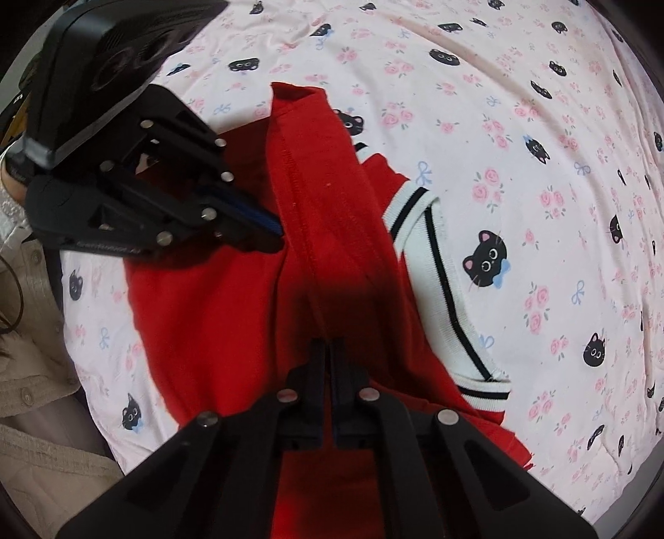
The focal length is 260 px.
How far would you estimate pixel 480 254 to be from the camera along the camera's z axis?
13.0cm

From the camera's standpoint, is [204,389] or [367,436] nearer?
[367,436]

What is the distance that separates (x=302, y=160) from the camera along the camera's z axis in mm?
131

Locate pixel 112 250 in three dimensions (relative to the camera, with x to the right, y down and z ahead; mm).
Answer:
(-90, -11, 78)

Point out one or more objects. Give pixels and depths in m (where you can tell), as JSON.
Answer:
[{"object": "beige sleeve", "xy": [28, 373]}, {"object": "striped collar", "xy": [439, 290], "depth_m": 0.132}, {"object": "sheet", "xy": [539, 166]}, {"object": "red shirt", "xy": [199, 324], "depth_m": 0.134}]

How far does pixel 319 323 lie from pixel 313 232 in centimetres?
4.6

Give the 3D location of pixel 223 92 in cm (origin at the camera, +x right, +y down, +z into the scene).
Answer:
(-9.1, -16.2, 16.5)

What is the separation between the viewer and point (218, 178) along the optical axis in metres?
0.122

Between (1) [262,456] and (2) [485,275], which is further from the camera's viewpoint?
(2) [485,275]

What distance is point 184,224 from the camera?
0.327 feet

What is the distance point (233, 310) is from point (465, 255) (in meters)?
0.137

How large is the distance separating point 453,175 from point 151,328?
0.695 feet

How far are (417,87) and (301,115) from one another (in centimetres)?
10.3

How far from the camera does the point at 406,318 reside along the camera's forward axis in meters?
0.121

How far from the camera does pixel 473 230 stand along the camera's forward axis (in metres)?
0.132

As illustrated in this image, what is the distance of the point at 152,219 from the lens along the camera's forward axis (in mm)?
90

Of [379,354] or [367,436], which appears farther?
[379,354]

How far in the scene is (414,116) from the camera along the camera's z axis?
5.88 inches
